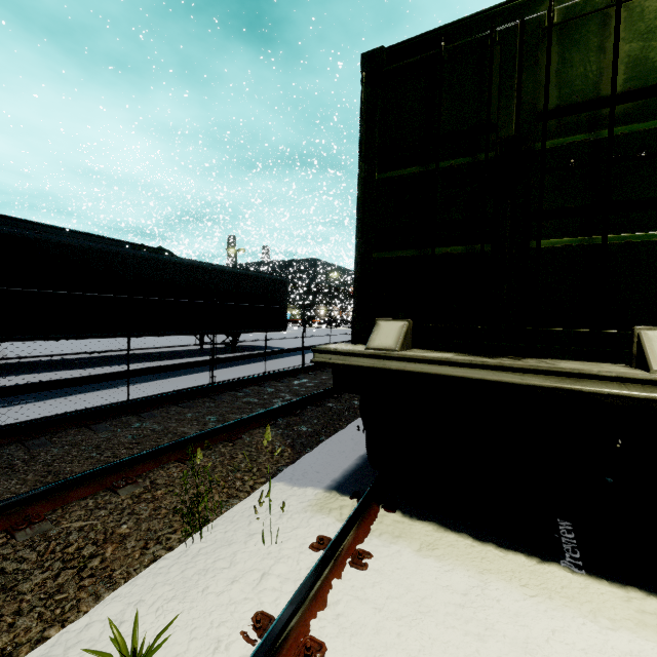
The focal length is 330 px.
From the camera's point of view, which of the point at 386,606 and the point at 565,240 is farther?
the point at 565,240

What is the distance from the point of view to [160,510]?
290 centimetres

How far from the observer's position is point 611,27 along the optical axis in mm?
2188

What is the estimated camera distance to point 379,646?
1676 mm

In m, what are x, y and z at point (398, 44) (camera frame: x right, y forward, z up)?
(0.61, 2.86, 2.47)

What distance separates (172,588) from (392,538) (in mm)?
1521

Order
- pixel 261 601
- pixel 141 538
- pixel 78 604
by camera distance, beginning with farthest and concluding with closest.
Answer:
1. pixel 141 538
2. pixel 78 604
3. pixel 261 601

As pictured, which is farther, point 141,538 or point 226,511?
point 226,511

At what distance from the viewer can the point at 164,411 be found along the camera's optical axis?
5656mm

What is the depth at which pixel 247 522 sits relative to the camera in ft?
8.99

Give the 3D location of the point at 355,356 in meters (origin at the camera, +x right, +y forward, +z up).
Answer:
(0.22, 2.61, -0.22)

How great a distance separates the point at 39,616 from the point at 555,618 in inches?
117

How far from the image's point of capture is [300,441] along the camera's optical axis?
4.62 metres

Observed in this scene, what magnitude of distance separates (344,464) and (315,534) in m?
1.28

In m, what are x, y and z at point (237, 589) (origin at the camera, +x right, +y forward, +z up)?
(-0.55, 1.97, -1.57)

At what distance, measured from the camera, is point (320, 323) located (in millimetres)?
63750

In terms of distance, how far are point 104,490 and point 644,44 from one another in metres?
5.42

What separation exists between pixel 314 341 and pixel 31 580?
20.9 meters

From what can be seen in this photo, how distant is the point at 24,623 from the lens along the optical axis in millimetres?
1873

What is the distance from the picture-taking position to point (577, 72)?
2.28 m

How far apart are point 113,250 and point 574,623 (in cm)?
1209

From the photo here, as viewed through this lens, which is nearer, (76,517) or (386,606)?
(386,606)

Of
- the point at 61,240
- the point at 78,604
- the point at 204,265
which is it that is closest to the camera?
the point at 78,604
